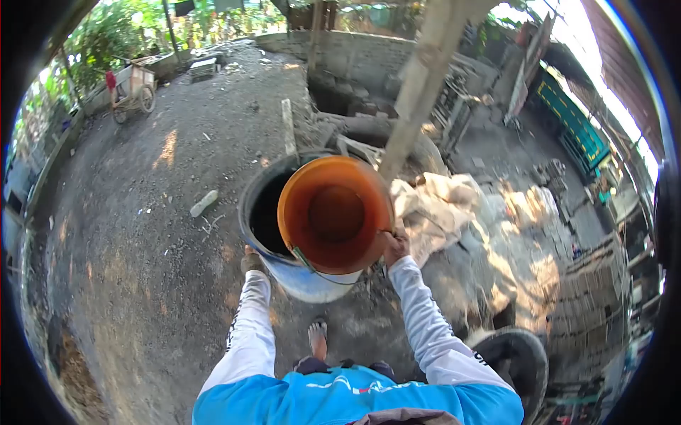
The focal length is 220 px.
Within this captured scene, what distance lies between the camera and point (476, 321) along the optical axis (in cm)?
147.6

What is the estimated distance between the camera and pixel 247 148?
1976 mm

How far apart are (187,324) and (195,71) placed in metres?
4.004

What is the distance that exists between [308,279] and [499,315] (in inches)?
99.84

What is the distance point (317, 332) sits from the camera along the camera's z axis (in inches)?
46.16

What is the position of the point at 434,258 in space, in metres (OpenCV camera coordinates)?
(0.862, 0.392, 1.789)

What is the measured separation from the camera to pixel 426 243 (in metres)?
1.568

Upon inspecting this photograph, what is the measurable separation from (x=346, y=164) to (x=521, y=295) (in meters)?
3.090

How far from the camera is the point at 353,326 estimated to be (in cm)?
127.4

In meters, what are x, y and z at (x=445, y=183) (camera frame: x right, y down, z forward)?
(0.988, -0.285, 1.818)

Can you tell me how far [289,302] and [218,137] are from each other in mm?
1859

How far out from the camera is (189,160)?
1.822 meters

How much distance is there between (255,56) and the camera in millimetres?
3198

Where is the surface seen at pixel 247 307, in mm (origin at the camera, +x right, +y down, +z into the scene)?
(-225, 230, 472)

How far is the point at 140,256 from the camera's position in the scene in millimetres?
1299

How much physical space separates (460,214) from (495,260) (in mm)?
1355

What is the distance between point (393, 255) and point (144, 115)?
3.491 meters

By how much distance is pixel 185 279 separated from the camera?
4.284ft
